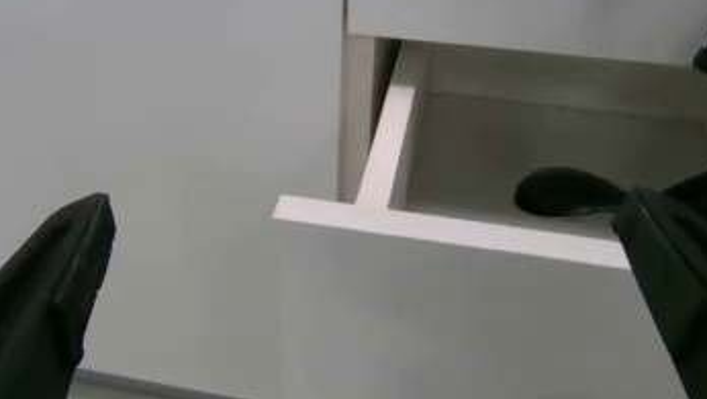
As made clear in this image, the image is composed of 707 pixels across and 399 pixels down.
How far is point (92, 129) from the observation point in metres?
0.529

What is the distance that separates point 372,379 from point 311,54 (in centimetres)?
22.4

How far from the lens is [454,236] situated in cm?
29.8

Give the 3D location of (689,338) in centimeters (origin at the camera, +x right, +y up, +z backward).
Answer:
(5.4, -2.3, -11.0)

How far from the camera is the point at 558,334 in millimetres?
315

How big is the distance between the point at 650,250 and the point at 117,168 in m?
0.491

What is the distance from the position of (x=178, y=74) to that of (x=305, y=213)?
0.229 meters

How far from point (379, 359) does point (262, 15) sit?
24.1 cm

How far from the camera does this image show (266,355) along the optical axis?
2.140ft

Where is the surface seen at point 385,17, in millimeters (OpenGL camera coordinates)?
(19, 115, -439)

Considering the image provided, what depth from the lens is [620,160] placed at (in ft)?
2.129

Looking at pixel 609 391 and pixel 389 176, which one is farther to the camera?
pixel 389 176

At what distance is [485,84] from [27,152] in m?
0.446

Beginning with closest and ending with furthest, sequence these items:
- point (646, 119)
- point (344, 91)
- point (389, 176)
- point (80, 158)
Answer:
point (389, 176)
point (344, 91)
point (80, 158)
point (646, 119)

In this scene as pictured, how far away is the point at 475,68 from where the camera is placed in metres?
0.706

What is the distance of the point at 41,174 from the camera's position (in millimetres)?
565

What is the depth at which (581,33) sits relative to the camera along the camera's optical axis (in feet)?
1.402

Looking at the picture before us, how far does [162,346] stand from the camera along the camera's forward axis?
2.190 feet

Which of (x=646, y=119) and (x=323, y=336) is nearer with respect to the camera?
(x=323, y=336)

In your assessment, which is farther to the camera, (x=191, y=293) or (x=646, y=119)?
(x=646, y=119)

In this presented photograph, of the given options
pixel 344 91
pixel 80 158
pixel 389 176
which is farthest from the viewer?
pixel 80 158

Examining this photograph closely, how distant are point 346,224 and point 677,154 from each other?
47.0 cm

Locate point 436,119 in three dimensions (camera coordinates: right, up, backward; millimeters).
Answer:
(81, 79, -688)
